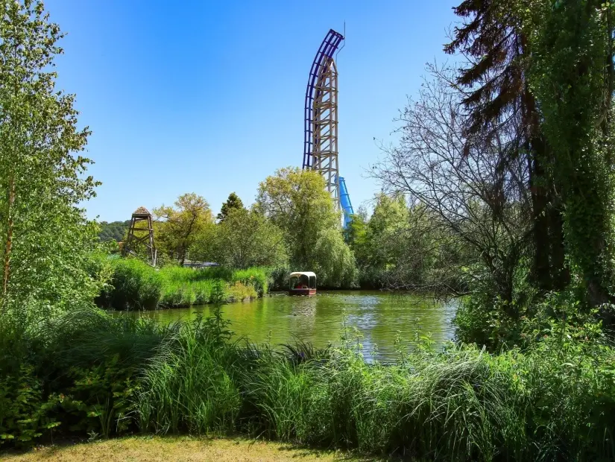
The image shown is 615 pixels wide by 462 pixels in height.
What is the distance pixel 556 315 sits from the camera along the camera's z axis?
6031mm

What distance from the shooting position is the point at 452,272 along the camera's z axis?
9.77 m

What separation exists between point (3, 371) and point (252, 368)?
2236 mm

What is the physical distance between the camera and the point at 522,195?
29.2 feet

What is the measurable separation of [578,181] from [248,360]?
4.71 m

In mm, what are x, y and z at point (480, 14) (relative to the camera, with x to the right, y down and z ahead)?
(3219, -4031, 9273)

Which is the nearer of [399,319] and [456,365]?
[456,365]

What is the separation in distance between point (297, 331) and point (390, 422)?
11.7 meters

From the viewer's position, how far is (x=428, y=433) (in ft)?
12.5

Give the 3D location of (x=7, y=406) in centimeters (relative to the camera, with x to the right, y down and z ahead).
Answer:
(-245, 143, 407)

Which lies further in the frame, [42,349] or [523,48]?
[523,48]

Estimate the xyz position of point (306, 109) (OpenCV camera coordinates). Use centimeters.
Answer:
(-15, -1225, 5006)

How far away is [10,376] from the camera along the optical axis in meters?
4.22

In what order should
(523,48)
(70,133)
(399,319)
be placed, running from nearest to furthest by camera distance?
(70,133)
(523,48)
(399,319)

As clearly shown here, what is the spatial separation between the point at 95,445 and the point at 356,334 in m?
2.69

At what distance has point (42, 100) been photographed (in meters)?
7.10

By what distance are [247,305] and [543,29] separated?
1957 cm

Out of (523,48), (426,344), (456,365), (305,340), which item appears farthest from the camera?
(305,340)

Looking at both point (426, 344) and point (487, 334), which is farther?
point (487, 334)

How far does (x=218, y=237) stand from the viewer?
3403 centimetres

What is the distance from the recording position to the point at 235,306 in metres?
23.9

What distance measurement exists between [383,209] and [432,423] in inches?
435

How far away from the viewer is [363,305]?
78.7ft
